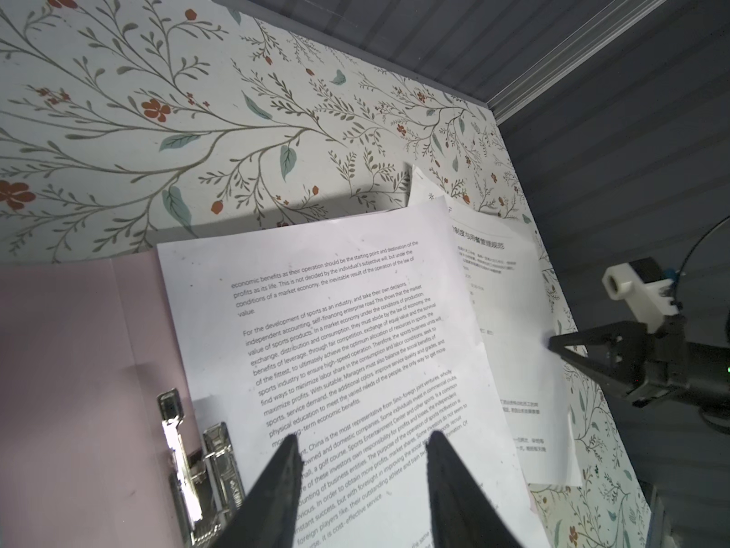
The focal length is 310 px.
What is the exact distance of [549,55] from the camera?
557 millimetres

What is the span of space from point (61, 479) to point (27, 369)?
4.6 cm

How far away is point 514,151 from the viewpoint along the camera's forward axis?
64.9 cm

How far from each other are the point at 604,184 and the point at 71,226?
706 mm

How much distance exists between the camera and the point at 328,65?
0.32 meters

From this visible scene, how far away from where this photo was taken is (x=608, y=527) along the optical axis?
1.335 ft

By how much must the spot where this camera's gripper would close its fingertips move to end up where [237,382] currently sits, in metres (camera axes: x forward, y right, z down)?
(0.083, -0.072, 0.008)

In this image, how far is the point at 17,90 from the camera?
0.518ft

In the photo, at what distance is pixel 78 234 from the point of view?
0.514ft

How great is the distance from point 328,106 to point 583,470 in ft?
1.73

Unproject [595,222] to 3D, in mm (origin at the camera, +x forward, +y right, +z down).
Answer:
(564, 420, -88)

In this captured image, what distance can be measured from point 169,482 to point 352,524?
106mm

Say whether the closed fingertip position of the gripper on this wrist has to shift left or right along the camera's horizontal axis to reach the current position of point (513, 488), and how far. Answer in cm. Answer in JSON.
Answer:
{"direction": "right", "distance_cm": 12.0}

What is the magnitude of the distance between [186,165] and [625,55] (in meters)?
0.68

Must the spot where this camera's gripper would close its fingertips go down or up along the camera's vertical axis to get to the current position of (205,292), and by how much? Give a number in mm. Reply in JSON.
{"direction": "up", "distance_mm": 41}

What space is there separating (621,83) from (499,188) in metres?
0.26

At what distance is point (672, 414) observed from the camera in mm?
513

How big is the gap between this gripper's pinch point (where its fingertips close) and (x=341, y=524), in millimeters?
126

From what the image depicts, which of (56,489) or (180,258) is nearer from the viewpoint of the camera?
(56,489)

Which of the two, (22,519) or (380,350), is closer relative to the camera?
(22,519)

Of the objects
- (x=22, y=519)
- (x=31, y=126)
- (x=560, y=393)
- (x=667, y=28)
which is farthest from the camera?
(x=667, y=28)

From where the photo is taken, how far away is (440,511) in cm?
7.8

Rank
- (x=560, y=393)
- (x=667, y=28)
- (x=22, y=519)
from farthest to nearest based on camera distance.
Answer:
(x=667, y=28) → (x=560, y=393) → (x=22, y=519)

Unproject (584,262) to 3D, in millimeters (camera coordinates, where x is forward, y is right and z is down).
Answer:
(583, 414, -20)

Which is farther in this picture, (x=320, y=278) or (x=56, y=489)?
(x=320, y=278)

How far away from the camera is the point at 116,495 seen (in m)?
0.14

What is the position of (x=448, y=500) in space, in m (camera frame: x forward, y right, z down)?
(0.072, 0.019, 0.049)
